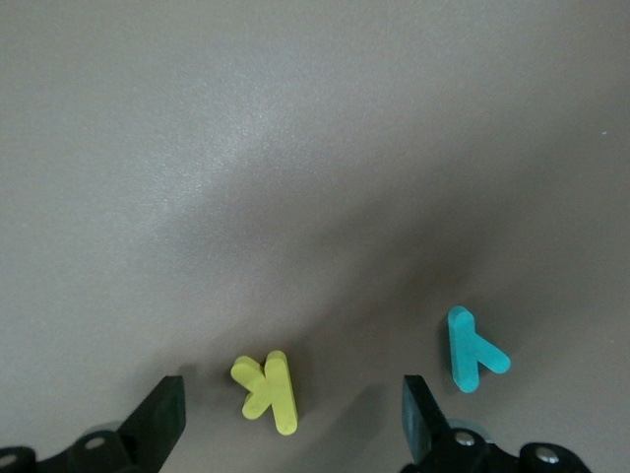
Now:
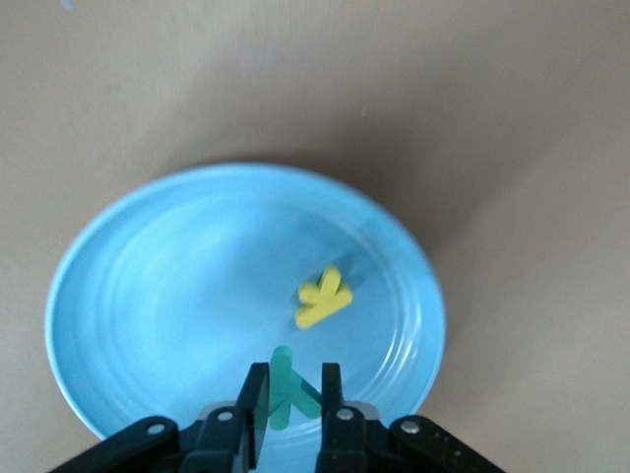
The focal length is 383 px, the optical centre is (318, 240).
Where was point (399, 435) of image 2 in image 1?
on the gripper
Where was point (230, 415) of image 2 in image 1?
on the gripper
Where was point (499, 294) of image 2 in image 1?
out of view
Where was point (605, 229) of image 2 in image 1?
out of view
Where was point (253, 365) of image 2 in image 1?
on the gripper
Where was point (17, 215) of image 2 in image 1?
out of view
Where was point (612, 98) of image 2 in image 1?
[274, 450]
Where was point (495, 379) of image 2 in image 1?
out of view
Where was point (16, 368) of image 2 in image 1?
out of view
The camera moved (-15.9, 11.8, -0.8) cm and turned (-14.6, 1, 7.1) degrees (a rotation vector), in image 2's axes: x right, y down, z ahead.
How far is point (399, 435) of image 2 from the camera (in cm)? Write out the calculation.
Same point in image 1: it moves with the camera, so can't triangulate
Estimated depth ≈ 10.6 cm
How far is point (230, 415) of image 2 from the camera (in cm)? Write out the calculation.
Same point in image 1: it moves with the camera, so can't triangulate
Estimated depth ≈ 11.7 cm
